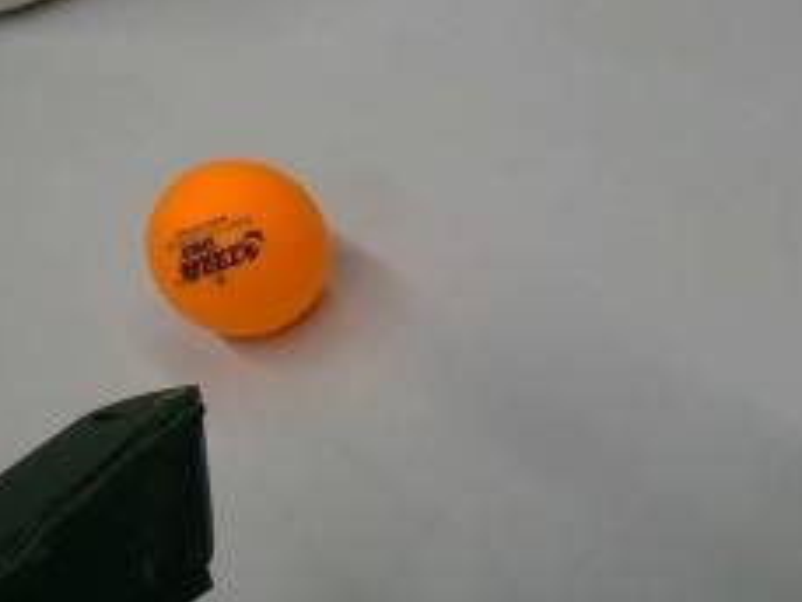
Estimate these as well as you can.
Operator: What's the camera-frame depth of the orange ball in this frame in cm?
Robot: The depth is 16 centimetres.
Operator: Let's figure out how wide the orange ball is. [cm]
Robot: Best guess: 4 centimetres.
